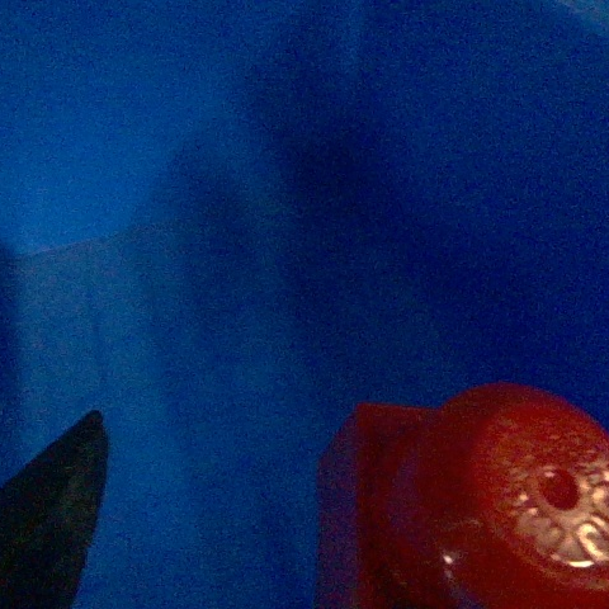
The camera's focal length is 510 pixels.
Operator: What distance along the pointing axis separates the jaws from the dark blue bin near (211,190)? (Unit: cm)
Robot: 26.9
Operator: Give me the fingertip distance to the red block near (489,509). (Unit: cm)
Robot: 4.1
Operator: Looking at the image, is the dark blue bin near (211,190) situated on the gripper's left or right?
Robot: left
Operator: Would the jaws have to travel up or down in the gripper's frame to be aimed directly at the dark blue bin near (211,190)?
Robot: down
